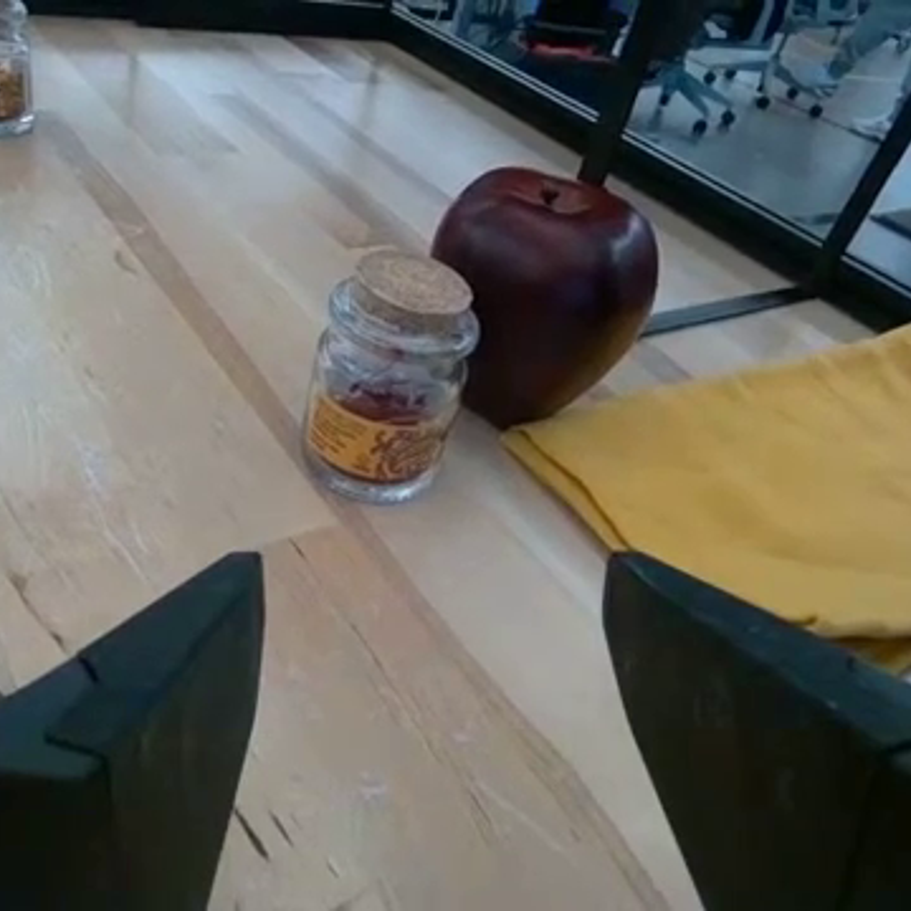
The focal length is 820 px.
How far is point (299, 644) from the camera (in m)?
0.187
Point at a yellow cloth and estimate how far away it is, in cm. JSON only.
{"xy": [851, 482], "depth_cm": 27.4}
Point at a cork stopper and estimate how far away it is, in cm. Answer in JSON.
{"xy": [413, 284], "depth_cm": 20.8}
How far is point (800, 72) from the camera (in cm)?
388.5
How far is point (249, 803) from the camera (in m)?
0.156
